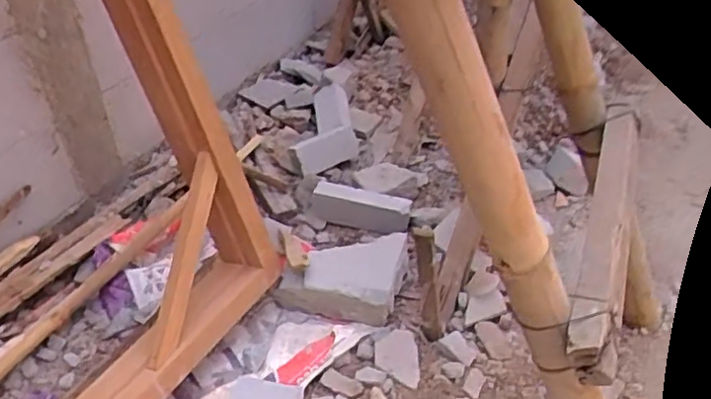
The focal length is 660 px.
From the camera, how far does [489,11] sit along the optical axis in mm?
1161

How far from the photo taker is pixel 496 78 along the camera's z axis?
4.358ft

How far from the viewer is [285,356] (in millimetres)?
1173

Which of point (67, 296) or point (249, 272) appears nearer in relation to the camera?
point (249, 272)

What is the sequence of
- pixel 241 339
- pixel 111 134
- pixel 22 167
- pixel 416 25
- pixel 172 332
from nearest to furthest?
pixel 416 25 → pixel 172 332 → pixel 241 339 → pixel 22 167 → pixel 111 134

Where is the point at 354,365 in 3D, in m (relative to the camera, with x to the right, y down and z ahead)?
(-0.003, 0.294, 1.170)

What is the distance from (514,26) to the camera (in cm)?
123.4

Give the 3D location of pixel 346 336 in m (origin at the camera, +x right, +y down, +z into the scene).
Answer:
(-0.017, 0.247, 1.199)

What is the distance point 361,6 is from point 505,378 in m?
1.324

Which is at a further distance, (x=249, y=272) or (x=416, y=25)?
(x=249, y=272)

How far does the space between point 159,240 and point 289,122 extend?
558mm

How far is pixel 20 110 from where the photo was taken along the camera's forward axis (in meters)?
1.356

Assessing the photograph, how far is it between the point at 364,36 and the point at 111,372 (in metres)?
1.438

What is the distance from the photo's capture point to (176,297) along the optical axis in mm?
1111

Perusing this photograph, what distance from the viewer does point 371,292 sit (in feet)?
3.979

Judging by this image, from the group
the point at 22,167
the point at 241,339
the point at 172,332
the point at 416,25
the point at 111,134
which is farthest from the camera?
the point at 111,134

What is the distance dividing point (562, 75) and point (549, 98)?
3.091 feet

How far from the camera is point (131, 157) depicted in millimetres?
1622

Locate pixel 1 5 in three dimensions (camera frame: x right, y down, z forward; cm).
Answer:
(-67.0, -36.7, 125.4)

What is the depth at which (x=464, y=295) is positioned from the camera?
4.144 ft

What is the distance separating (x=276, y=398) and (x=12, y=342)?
551 mm

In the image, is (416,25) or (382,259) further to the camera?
(382,259)

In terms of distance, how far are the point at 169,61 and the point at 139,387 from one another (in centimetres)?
50.2
